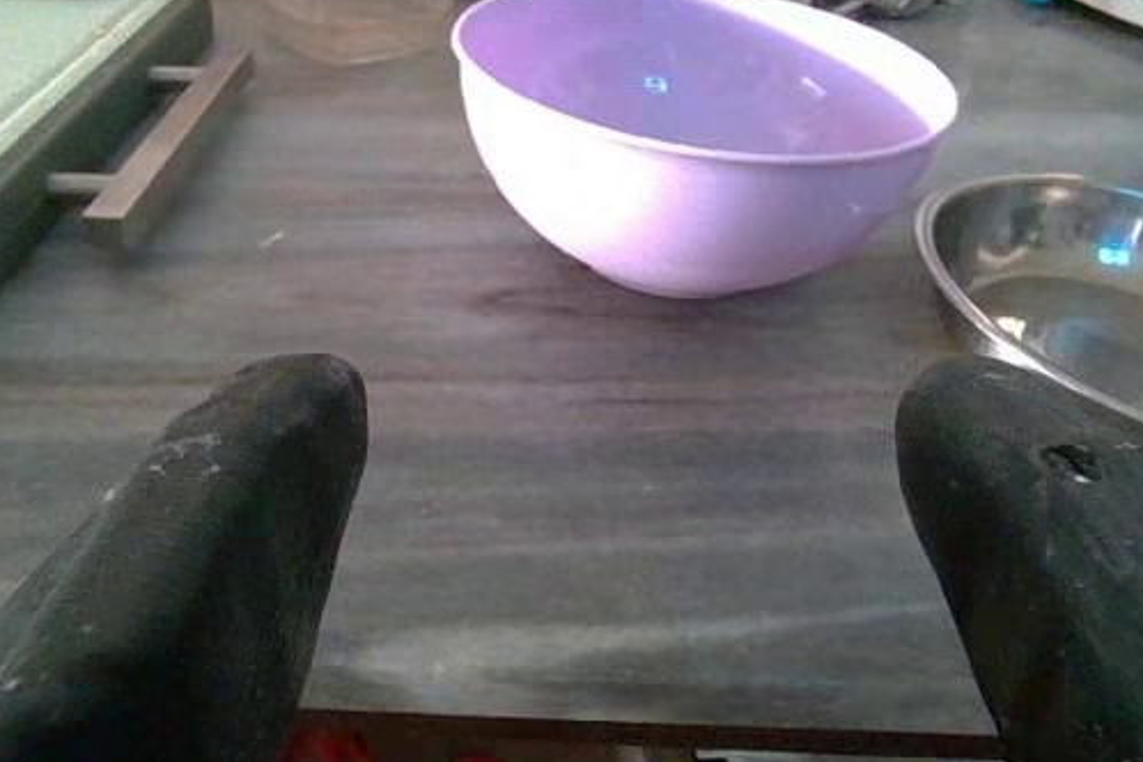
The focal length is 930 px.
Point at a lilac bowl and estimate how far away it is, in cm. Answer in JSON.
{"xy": [749, 122], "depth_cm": 30.4}
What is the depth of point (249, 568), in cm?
6.8
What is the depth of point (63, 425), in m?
0.20
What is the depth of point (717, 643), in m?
0.18
